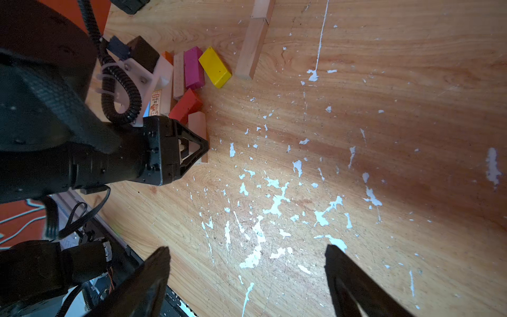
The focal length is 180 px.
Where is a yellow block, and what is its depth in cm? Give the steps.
Location: (219, 74)
Endpoints: (206, 73), (222, 61)
Span in pixels = sqrt((222 - 206)^2 + (73 - 61)^2) = 20 px
Physical span ≈ 3.0 cm
Depth = focal length * physical span / span in pixels = 180 * 3.0 / 20 = 27.0 cm
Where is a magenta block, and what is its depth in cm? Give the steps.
Location: (194, 71)
Endpoints: (192, 48), (195, 89)
Span in pixels = sqrt((195 - 192)^2 + (89 - 48)^2) = 41 px
Physical span ≈ 6.7 cm
Depth = focal length * physical span / span in pixels = 180 * 6.7 / 41 = 29.4 cm
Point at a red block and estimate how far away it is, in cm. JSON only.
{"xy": [189, 105], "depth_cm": 29.0}
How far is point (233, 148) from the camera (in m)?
0.262
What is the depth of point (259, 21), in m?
0.252
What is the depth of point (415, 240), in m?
0.166
